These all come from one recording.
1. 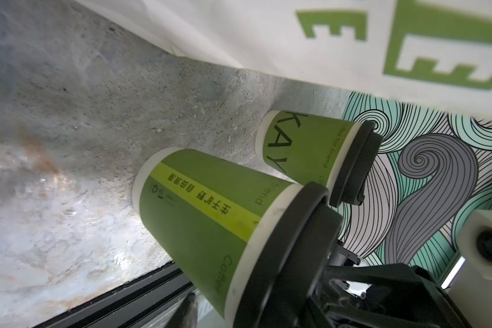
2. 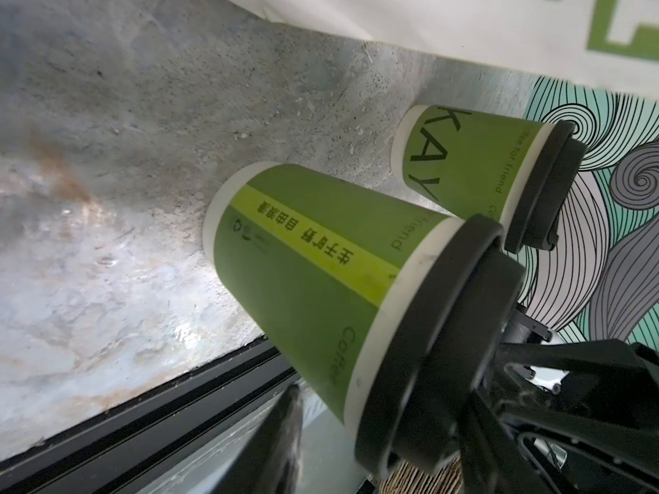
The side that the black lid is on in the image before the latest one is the right.
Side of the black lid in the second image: right.
